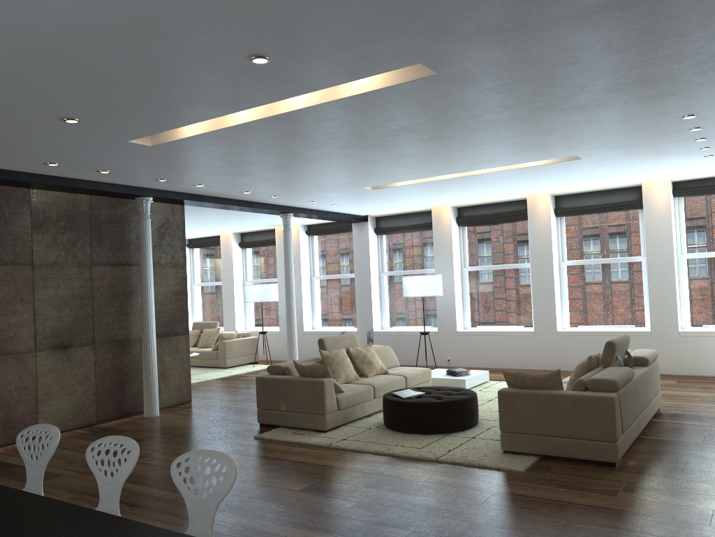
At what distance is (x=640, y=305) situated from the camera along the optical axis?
1007 centimetres

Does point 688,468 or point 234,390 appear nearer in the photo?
point 688,468

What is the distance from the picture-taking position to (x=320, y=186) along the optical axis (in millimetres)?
8604

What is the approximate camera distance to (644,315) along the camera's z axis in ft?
32.9

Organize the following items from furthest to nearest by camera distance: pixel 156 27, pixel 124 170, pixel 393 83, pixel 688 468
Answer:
pixel 124 170 > pixel 688 468 > pixel 393 83 > pixel 156 27

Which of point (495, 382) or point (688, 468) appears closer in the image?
point (688, 468)

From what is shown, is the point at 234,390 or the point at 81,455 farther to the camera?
the point at 234,390

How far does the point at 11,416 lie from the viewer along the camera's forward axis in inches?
272

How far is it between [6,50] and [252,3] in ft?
4.99

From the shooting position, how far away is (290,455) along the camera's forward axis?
5.92 metres

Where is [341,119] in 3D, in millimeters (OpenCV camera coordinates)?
(-139, -1259, 5228)

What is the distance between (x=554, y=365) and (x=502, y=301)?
150 centimetres

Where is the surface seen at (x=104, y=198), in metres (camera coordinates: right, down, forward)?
(-3.29, -0.91, 8.04)

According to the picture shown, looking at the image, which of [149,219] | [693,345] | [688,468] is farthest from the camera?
[693,345]

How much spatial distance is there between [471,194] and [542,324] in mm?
2563

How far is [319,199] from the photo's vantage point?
9.89 m

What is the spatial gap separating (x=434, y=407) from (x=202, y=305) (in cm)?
1050

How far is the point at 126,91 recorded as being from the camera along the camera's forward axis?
427 centimetres

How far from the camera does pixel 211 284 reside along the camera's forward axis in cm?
1554

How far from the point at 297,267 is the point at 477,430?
7.75 m

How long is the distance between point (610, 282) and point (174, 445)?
24.3ft

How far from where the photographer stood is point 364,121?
533 centimetres

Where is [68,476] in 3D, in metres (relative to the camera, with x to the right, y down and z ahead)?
(-2.60, 1.87, 5.56)
